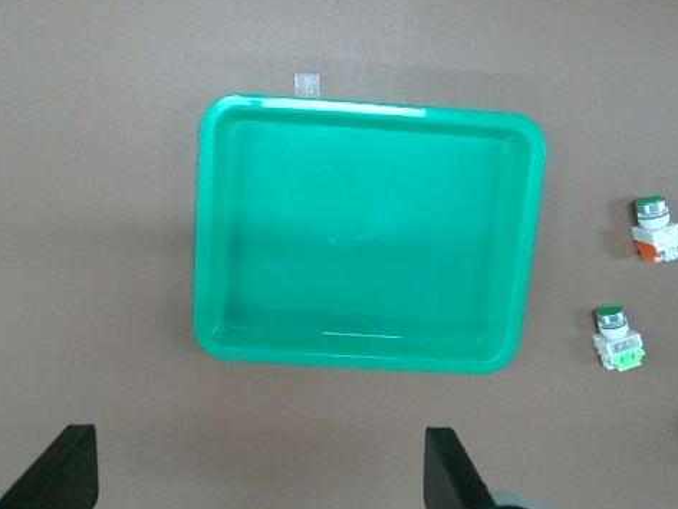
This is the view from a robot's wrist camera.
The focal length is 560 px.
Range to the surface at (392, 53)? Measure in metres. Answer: About 0.54 metres from the camera.
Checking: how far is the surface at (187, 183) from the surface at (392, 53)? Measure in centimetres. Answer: Around 24 centimetres.
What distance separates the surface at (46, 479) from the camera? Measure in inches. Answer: Roughly 5 inches.
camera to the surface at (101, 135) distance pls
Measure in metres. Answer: Maybe 0.53 metres.
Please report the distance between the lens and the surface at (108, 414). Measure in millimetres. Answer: Estimated at 605 millimetres.
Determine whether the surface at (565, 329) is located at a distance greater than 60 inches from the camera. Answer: no
